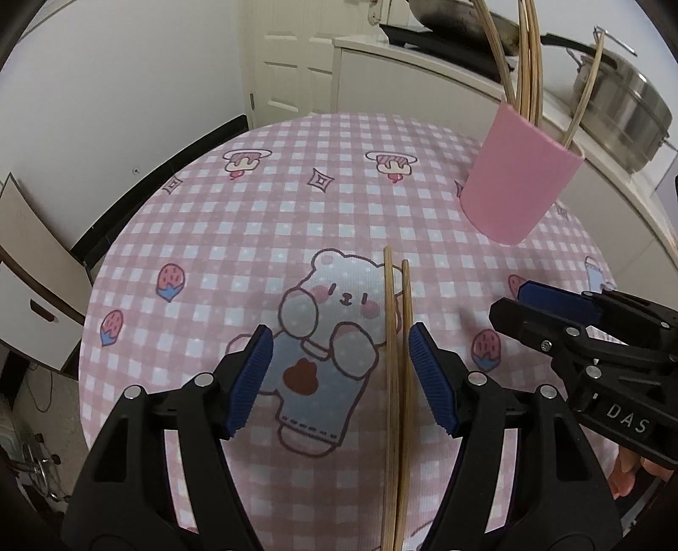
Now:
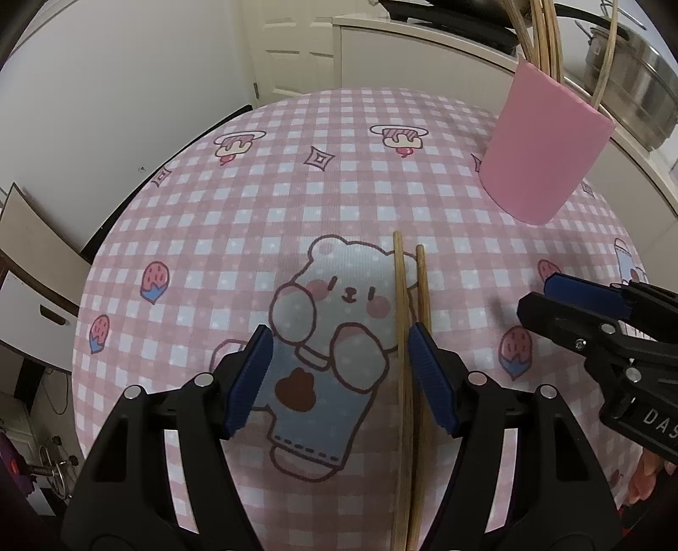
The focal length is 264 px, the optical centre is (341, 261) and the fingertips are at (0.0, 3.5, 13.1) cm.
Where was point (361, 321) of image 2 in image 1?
[356, 321]
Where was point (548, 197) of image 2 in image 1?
[520, 221]
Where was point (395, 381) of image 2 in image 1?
[383, 370]
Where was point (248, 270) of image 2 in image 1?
[259, 275]
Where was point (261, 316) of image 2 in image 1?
[271, 315]
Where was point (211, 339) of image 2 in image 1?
[225, 333]
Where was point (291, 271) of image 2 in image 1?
[297, 278]
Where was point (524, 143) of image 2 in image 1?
[499, 174]
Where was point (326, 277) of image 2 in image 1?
[327, 284]
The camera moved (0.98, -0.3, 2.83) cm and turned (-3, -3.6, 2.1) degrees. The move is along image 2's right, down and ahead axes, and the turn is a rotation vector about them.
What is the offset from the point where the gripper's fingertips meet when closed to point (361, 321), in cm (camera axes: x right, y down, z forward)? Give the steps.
In image 1: (356, 321)
Lens distortion: small
Without the rotation = (356, 321) rotated by (3, 3.6, -2.1) degrees = (374, 306)
Parallax in y = 306 - 321 = -15 px
Pixels from centre = 306 - 261 = 45 px
Depth = (focal length × move down - pixels from centre × move ahead) / parallax = (264 × (-0.3) - 45 × 2.83) / (-15) = (-79.2 - 127.35) / (-15) = -206.55 / (-15) = 13.8 cm
Right of the camera = (x - centre x) × depth / focal length = (361 - 341) × 13.8 / 264 = 1.0 cm
Down from the camera = (y - centre y) × depth / focal length = (321 - 261) × 13.8 / 264 = 3.1 cm
From the fingertips = (right, down, depth) - fingertips = (1.0, 3.1, 13.8) - (0.0, 3.5, 13.1) = (1.0, -0.4, 0.7) cm
If I closed now, would that point be between the fingertips? maybe
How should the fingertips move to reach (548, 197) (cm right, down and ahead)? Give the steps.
In image 1: (520, 221)
Lens distortion: too large to triangulate
Depth by eye ≈ 13.9 cm
Right of the camera ≈ 14.6 cm
Down from the camera ≈ -4.5 cm
From the fingertips = (right, down, depth) - fingertips = (14.6, -4.5, 13.9) - (0.0, 3.5, 13.1) = (14.6, -8.0, 0.8) cm
If I closed now, would that point be between the fingertips? no
